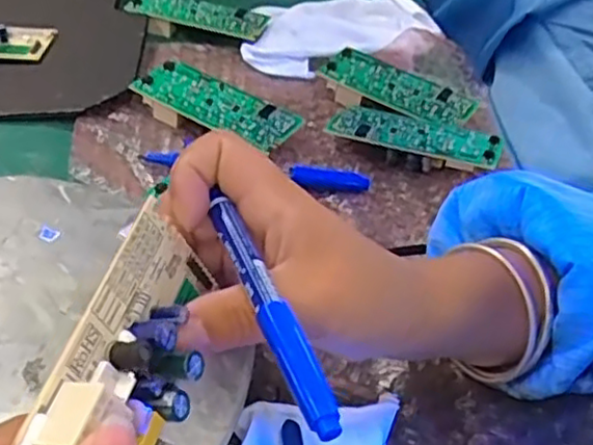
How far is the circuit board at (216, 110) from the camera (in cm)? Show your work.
Edges: (140, 77), (284, 142)
Physical size: about 10.6 cm
Size in pixels = sqrt((284 - 140)^2 + (142 - 77)^2) = 158 px
Focal length: about 700 px
Depth = focal length * physical size / size in pixels = 700 * 10.6 / 158 = 47.0 cm
